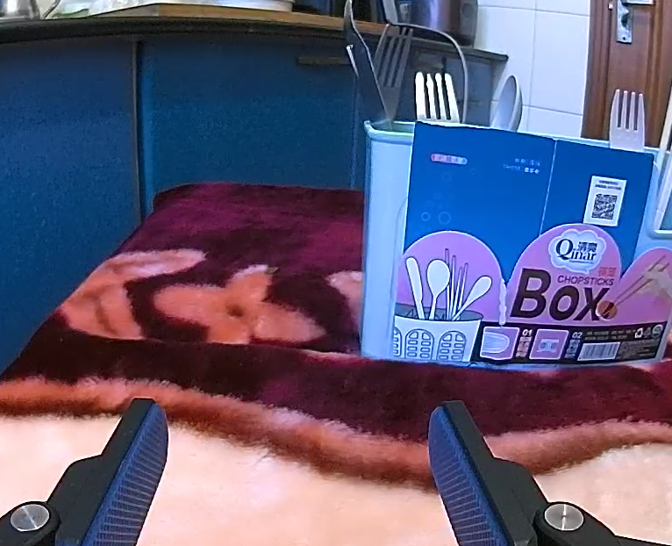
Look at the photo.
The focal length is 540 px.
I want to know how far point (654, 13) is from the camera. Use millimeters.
1169 millimeters
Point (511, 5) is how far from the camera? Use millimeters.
1423 millimeters
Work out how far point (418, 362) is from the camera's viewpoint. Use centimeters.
27.2 centimeters
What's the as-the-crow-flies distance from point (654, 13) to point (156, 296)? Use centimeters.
148.4 centimeters
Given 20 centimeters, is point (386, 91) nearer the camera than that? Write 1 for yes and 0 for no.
0
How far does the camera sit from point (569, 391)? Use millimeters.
246 millimeters
